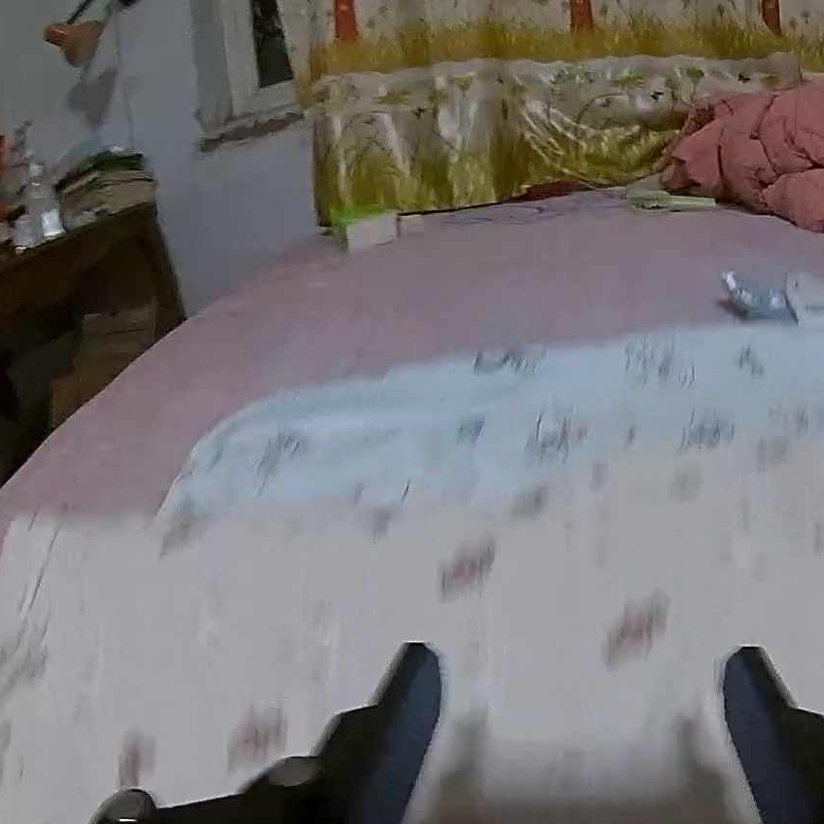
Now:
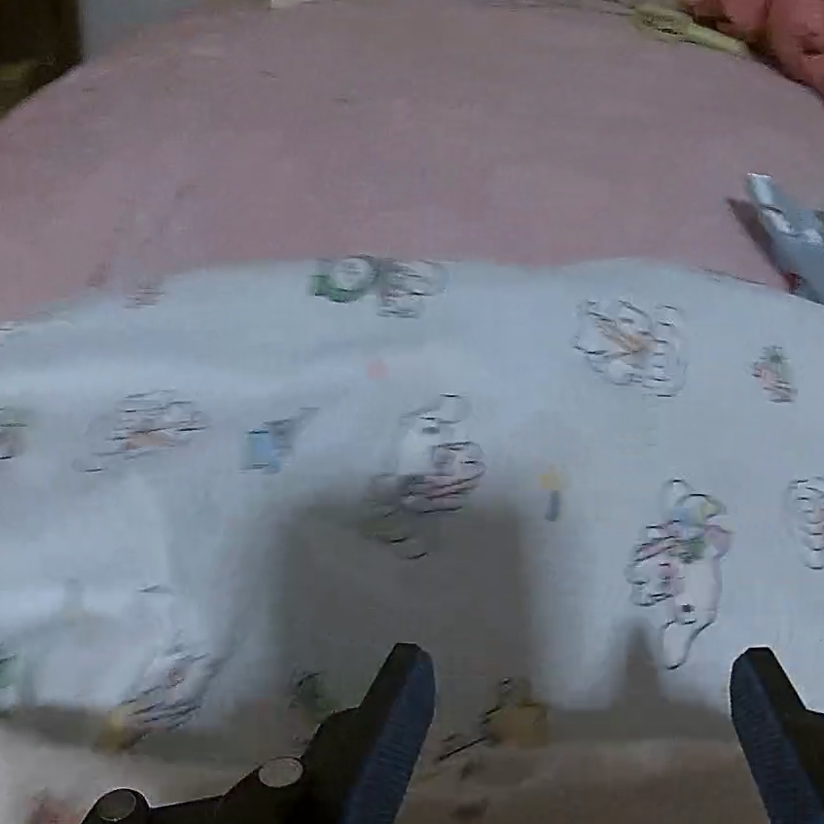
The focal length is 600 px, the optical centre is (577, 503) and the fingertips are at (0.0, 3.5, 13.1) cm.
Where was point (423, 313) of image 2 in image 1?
[535, 370]
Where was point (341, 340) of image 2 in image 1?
[487, 390]
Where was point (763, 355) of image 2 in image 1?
[741, 351]
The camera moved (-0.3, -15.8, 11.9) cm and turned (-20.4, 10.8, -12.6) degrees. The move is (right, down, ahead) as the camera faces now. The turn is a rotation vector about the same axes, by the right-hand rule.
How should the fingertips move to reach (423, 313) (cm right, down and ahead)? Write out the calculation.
Match in image 1: (535, 370)
Lens distortion: small
Corrected for the turn = (535, 370) rotated by (20.4, -10.8, 12.6) degrees = (464, 86)
Disparity in y = 86 - 313 = -227 px
Pixels from centre = 86 - 503 = -417 px
Depth = (focal length * move down - pixels from centre * move ahead) / disparity = (600 * (-15.8) - (-417) * 11.9) / (-227) = (-9480 - (-4962.3)) / (-227) = -4517.7 / (-227) = 19.9 cm
Right of the camera: about -5.4 cm
Down from the camera: about -6.7 cm
From the fingertips = (right, down, depth) - fingertips = (-5.4, -6.7, 19.9) - (0.0, 3.5, 13.1) = (-5.4, -10.2, 6.8) cm
Would closing now pinch that exact spot? no
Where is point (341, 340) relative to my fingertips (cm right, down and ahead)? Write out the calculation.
Match in image 1: (487, 390)
Lens distortion: large, but it has little effect on this depth
Corrected for the turn = (487, 390) rotated by (20.4, -10.8, 12.6) degrees = (402, 94)
Disparity in y = 94 - 340 = -246 px
Pixels from centre = 94 - 503 = -409 px
Depth = (focal length * move down - pixels from centre * move ahead) / disparity = (600 * (-15.8) - (-409) * 11.9) / (-246) = (-9480 - (-4867.1)) / (-246) = -4612.9 / (-246) = 18.8 cm
Right of the camera: about -8.0 cm
Down from the camera: about -5.5 cm
From the fingertips = (right, down, depth) - fingertips = (-8.0, -5.5, 18.8) - (0.0, 3.5, 13.1) = (-8.0, -9.0, 5.7) cm
Would closing now pinch that exact spot? no
